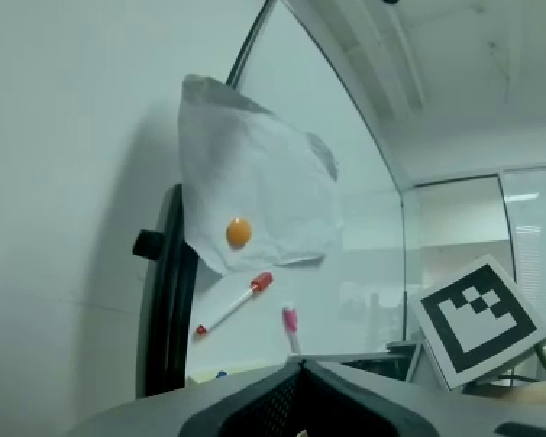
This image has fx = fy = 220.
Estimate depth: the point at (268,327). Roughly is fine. Around 0.25 metres
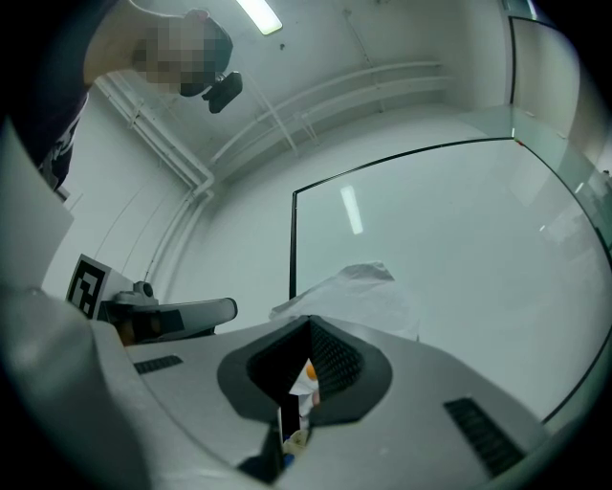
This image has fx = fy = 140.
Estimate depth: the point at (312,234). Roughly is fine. Around 0.43 metres
